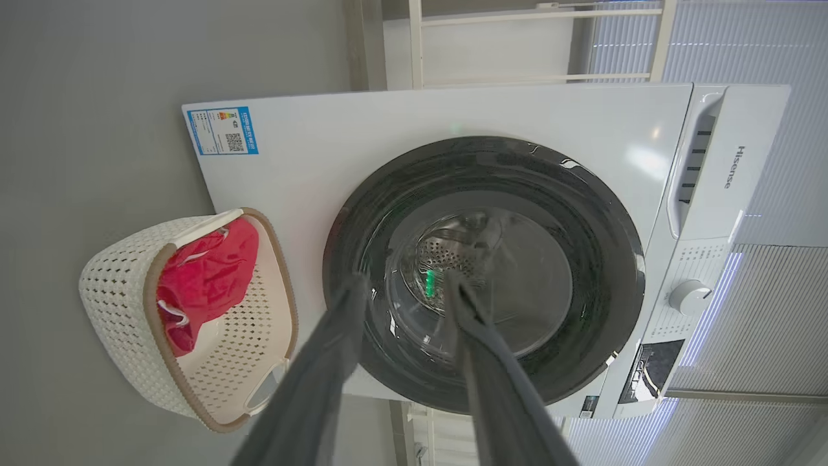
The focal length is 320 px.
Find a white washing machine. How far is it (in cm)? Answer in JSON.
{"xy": [565, 189], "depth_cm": 38.6}
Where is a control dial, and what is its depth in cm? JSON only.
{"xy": [691, 295], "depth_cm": 42.9}
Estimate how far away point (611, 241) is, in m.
0.397
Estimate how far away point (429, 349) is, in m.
0.550
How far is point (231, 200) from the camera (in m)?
0.506
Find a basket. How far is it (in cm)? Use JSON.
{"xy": [202, 386], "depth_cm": 45.0}
